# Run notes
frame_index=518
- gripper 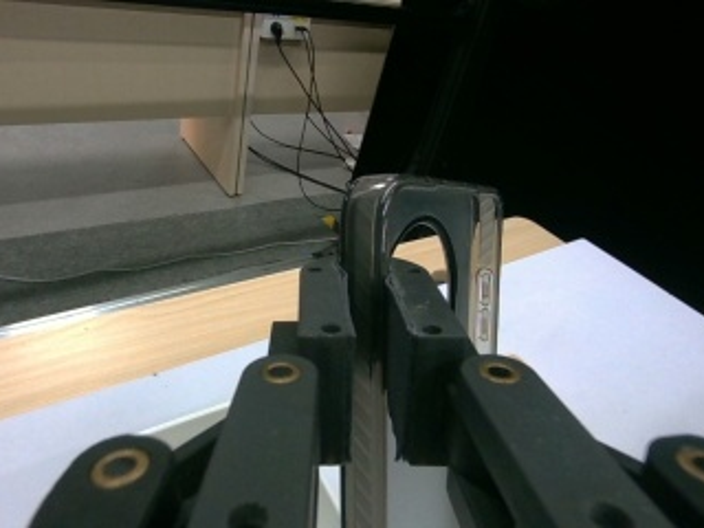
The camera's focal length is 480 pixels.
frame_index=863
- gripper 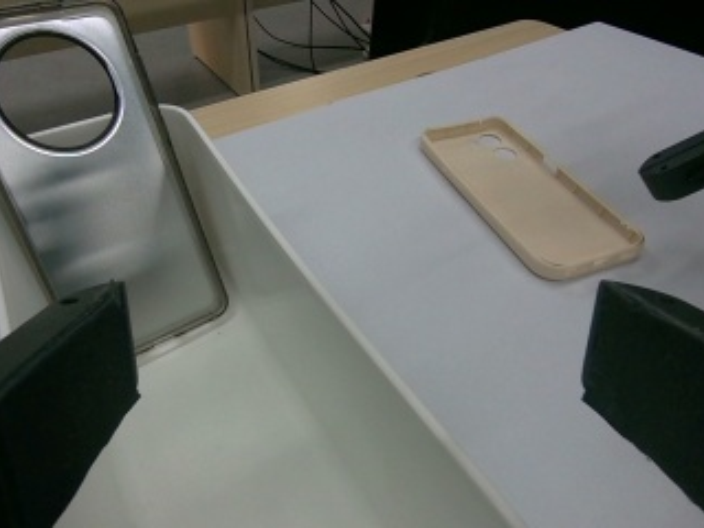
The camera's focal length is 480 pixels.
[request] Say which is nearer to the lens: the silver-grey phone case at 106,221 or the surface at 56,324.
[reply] The surface at 56,324
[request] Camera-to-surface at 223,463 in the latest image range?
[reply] ~8.1 inches
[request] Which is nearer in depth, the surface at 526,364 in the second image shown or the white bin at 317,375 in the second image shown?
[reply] The white bin at 317,375 in the second image shown
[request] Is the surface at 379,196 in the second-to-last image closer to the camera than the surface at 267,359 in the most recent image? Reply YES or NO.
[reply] YES
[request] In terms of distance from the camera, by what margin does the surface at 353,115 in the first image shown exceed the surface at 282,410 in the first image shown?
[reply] ~78.1 inches
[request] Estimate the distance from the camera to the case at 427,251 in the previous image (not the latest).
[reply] ~24.6 inches
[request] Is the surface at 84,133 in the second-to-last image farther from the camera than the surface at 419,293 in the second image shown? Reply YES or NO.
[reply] YES
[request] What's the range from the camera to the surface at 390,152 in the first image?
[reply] ~64.9 inches
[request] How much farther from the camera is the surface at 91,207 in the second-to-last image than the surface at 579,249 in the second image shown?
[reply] 50.7 inches
